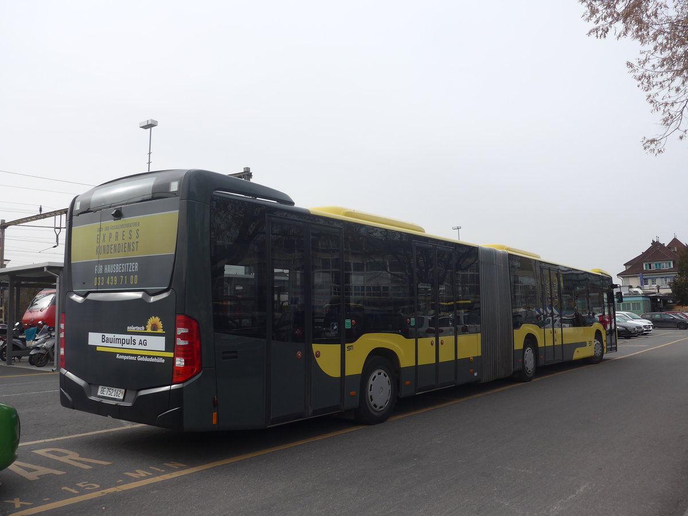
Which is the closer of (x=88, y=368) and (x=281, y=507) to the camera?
(x=281, y=507)

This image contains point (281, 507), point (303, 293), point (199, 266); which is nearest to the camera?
point (281, 507)

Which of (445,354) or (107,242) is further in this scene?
(445,354)

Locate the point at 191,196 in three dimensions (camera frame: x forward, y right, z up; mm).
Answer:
(5715, -1600, 645)

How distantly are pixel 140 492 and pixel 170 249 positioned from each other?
7.72ft

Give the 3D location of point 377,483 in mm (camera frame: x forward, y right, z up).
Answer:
(5223, 321, -2159)

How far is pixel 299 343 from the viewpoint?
6.72 meters

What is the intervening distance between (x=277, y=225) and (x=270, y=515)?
3.30m

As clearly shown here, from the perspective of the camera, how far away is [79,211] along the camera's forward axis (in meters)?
6.91

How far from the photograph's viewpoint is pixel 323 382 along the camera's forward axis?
7.04m

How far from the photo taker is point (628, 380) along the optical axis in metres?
13.1

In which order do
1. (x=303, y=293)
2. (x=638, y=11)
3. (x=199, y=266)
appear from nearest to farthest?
(x=199, y=266) < (x=303, y=293) < (x=638, y=11)

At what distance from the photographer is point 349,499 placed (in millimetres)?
4754

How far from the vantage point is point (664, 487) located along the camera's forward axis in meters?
5.27

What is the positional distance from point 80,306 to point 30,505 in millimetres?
2568

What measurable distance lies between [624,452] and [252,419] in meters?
4.41

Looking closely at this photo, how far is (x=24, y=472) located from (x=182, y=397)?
5.76 feet

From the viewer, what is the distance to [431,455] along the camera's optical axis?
6273mm

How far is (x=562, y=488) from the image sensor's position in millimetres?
5172

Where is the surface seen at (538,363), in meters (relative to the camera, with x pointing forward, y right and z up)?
(13.45, 4.78, -2.59)

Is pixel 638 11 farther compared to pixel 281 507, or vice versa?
pixel 638 11

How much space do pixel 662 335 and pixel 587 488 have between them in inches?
1463

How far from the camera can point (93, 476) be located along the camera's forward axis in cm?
539
